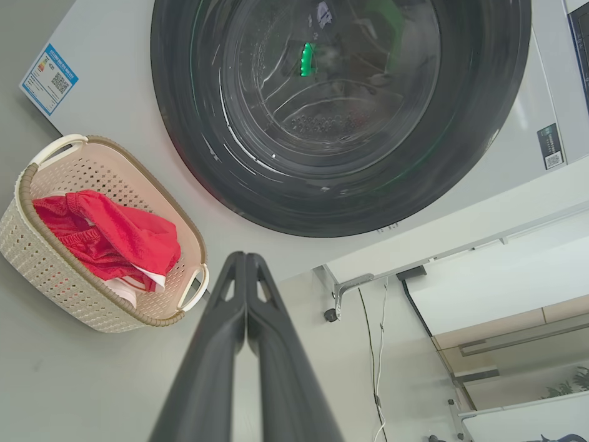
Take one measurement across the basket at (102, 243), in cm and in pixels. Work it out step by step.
Physical size ≈ 23.6 cm
Endpoints: (48, 298), (160, 185)
Size in the image = √((160 − 48)² + (298 − 185)²) = 159 px
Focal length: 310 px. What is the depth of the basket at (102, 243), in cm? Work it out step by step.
Distance from the camera = focal length × physical size / size in the image = 310 × 23.6 / 159 = 46.0 cm
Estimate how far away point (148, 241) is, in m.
0.458
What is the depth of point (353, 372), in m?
1.206
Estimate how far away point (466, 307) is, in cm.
307.1
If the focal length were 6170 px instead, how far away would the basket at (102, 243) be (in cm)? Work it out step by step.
Distance from the camera = focal length × physical size / size in the image = 6170 × 23.6 / 159 = 915.8 cm
